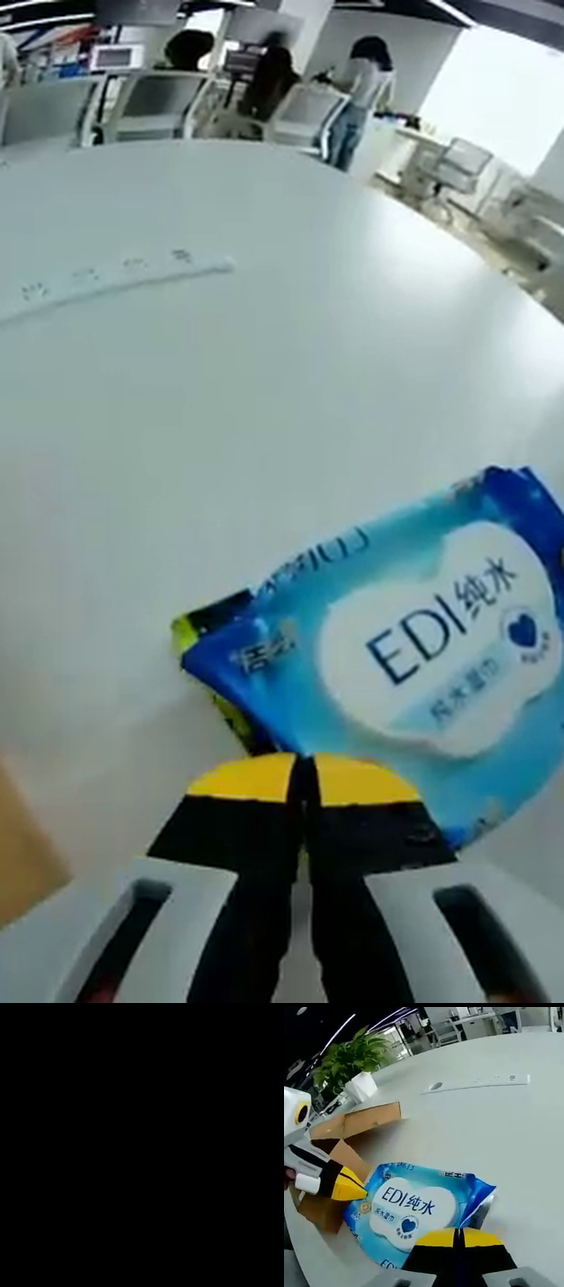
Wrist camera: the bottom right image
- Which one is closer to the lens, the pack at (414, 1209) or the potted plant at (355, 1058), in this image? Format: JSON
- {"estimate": "pack"}
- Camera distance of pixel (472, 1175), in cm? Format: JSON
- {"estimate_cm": 13.8}
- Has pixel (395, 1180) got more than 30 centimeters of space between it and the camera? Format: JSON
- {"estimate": false}
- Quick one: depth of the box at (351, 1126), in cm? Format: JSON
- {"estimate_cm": 28.0}
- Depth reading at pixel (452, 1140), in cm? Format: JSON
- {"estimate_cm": 27.2}
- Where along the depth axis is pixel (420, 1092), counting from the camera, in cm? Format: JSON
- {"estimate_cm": 48.1}
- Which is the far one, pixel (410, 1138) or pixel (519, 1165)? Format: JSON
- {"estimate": "pixel (410, 1138)"}
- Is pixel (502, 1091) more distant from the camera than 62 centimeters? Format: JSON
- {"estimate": false}
